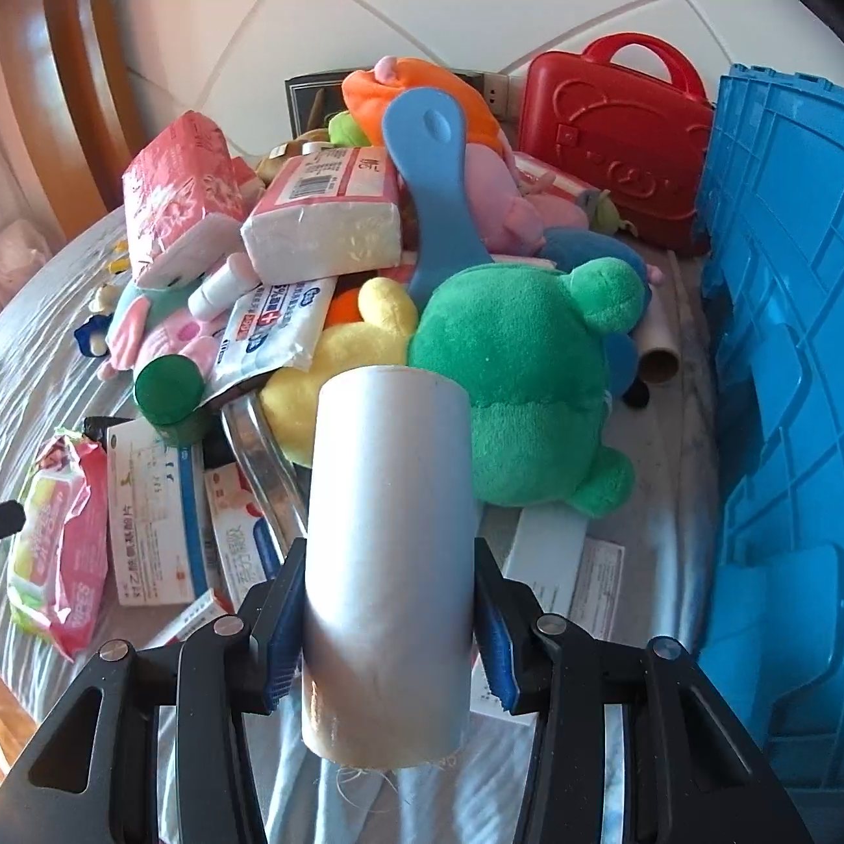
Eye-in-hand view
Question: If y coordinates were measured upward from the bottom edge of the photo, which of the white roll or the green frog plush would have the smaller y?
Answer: The white roll.

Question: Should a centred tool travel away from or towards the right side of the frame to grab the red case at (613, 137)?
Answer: Towards.

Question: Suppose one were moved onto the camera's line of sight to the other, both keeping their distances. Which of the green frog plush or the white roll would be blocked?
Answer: The green frog plush.

